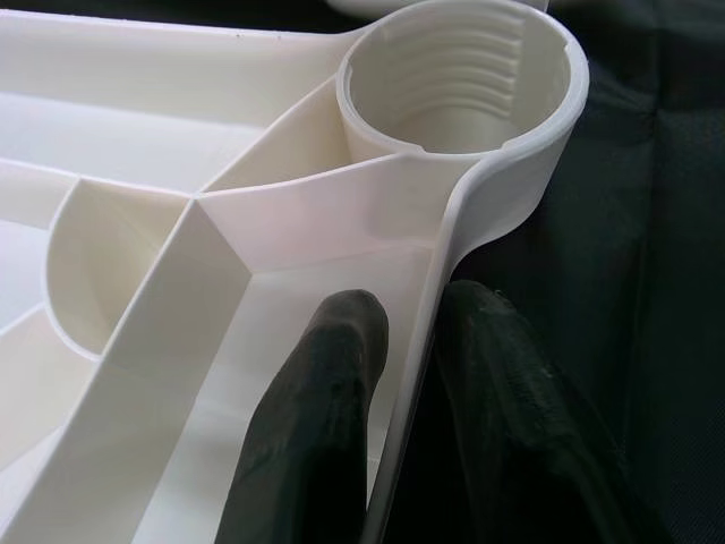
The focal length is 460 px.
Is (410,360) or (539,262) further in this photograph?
(539,262)

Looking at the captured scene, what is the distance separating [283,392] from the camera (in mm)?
64

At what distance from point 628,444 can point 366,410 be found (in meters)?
0.07

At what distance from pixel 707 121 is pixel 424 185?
0.351 ft

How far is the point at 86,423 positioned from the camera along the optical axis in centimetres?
10.0

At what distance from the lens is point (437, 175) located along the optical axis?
10.4cm

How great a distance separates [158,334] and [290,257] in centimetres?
4.3

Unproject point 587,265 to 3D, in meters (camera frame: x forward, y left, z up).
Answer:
(0.127, -0.061, 0.002)

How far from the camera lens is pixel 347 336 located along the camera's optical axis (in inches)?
2.87

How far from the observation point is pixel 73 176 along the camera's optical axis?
0.14m

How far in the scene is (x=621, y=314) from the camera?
119 mm

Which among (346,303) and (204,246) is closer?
(346,303)

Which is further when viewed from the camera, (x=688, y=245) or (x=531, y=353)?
(x=688, y=245)

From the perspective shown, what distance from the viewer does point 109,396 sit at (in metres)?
0.10

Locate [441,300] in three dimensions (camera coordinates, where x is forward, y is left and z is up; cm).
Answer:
(8.9, -1.4, -0.6)

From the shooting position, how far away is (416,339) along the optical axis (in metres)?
0.08

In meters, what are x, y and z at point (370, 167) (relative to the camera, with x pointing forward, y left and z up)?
(0.103, -0.001, 0.023)

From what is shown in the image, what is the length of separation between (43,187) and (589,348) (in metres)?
0.17

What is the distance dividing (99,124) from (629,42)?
0.697 ft

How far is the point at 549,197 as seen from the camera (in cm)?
13.8

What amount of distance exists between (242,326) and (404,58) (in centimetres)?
9.0
